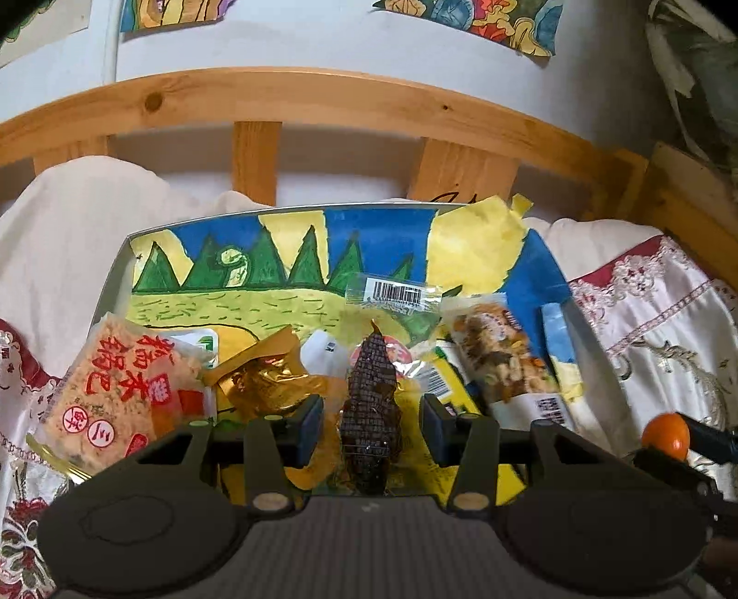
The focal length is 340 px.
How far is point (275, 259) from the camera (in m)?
0.260
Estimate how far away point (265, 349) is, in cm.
19.3
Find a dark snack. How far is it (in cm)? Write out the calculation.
Location: (370, 421)
Edge pixels: (343, 409), (399, 407)
Apparent size = sqrt((399 - 343)^2 + (409 - 407)^2) = 56 px
Physical size: about 2.3 cm
Depth = focal length * physical size / apparent size = 340 * 2.3 / 56 = 14.0 cm
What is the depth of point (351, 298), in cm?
17.6
